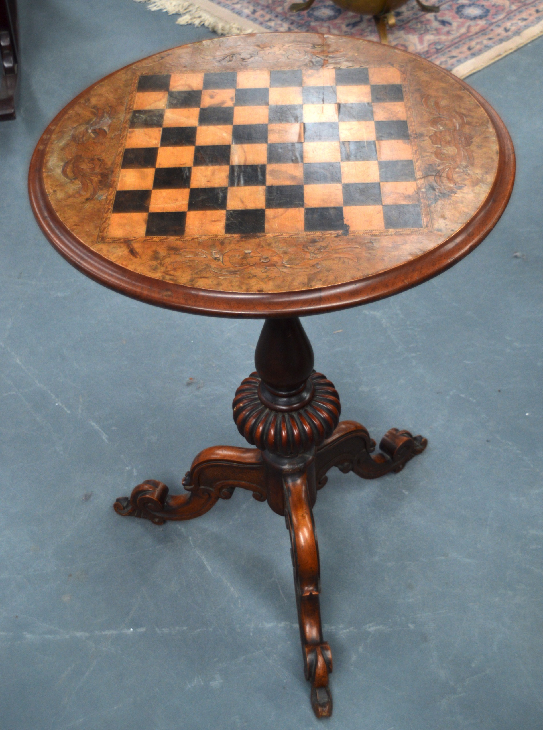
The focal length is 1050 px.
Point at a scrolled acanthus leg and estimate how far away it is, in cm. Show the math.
Location: (307, 589)
Opposite edges: (294, 473), (323, 716)
Size in the image = sqrt((323 - 294)^2 + (716 - 473)^2) = 245 px
Actual size: about 33.4 cm
Distance from the camera = focal length * actual size / size in the image = 1050 * 33.4 / 245 = 143.1 cm
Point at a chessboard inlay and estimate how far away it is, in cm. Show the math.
Location: (266, 154)
Opposite edges: (122, 163), (411, 145)
Size in the image = sqrt((411 - 122)^2 + (163 - 145)^2) = 290 px
Actual size: about 36.6 cm
Distance from the camera = focal length * actual size / size in the image = 1050 * 36.6 / 290 = 132.5 cm
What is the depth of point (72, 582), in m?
1.564
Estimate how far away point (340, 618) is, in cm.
151.2
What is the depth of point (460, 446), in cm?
170.5
